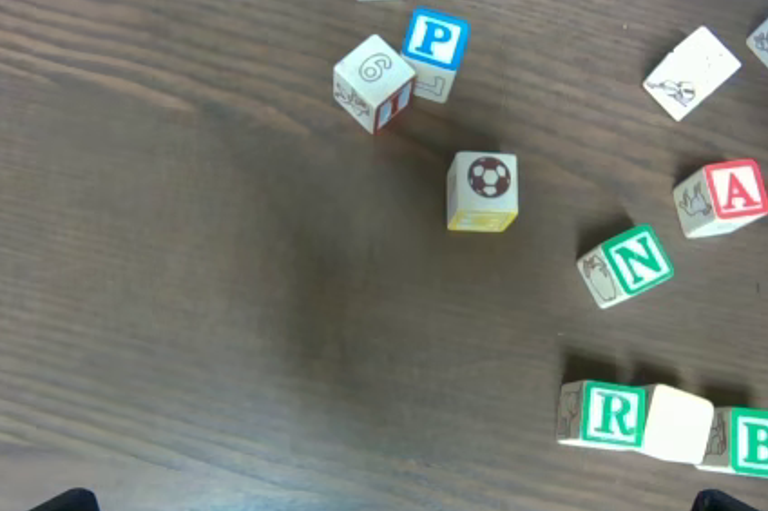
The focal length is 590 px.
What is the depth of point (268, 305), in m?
0.294
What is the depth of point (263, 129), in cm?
31.1
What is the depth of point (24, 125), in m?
0.301
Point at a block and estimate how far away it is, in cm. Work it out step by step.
Pixel: (696, 69)
Endpoints: (672, 53), (708, 93)
Apparent size = √((708 − 672)² + (93 − 53)²) = 54 px
Actual size ≈ 2.9 cm
Distance = focal length × actual size ÷ apparent size = 590 × 2.9 ÷ 54 = 31.7 cm
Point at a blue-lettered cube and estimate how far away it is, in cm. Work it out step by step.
Pixel: (439, 33)
Endpoints: (404, 47), (459, 64)
Apparent size = √((459 − 404)² + (64 − 47)²) = 58 px
Actual size ≈ 2.9 cm
Distance = focal length × actual size ÷ apparent size = 590 × 2.9 ÷ 58 = 29.5 cm
